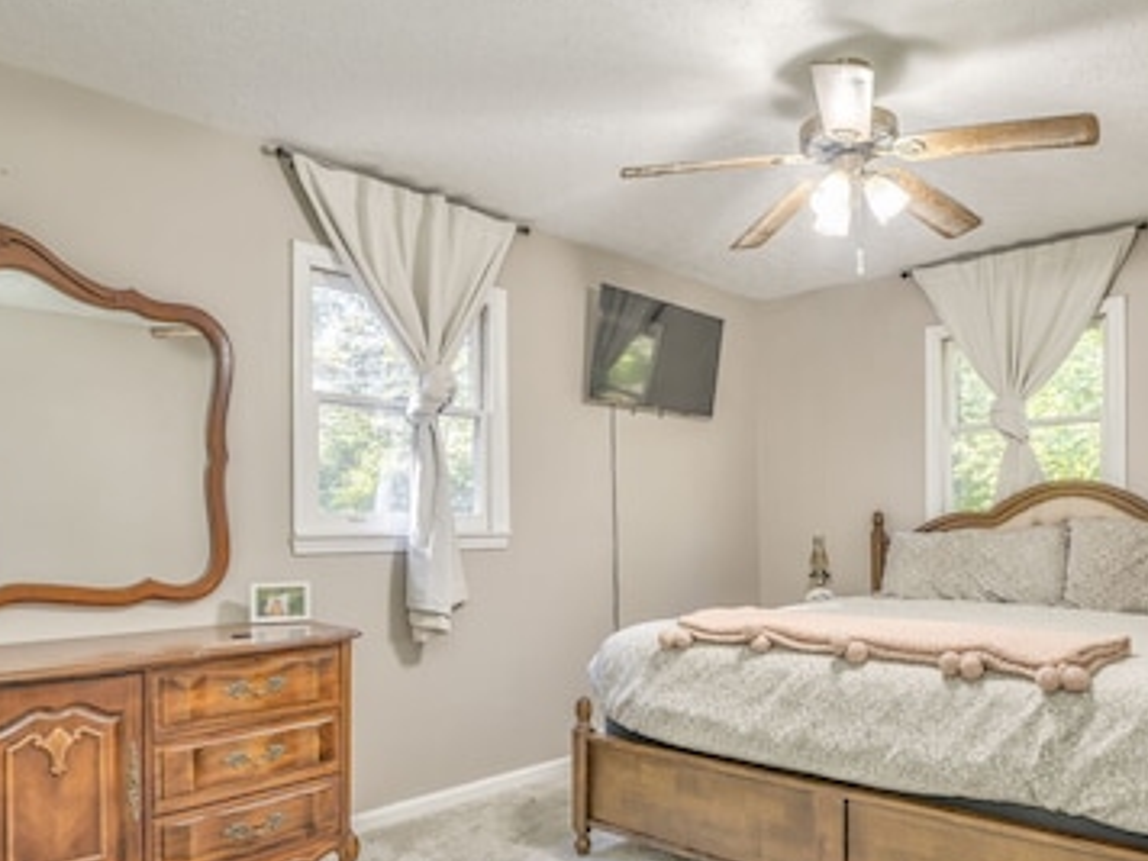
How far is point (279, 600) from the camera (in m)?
3.299
